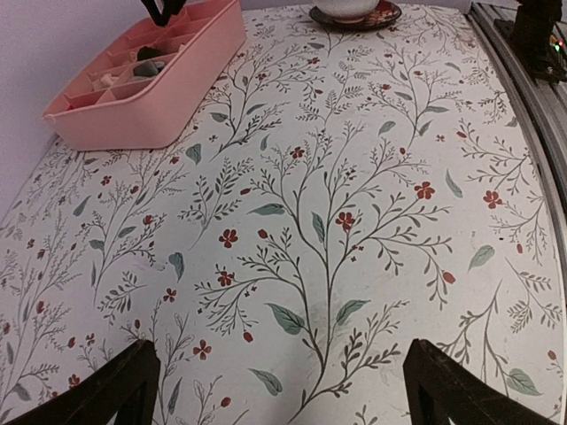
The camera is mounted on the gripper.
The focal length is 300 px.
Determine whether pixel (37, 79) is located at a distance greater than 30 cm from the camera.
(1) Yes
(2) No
1
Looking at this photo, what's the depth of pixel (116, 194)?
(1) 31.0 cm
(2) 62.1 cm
1
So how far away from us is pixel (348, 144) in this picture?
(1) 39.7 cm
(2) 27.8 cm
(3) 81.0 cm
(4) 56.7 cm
2
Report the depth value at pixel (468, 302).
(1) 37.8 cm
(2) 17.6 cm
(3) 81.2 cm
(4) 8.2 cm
2
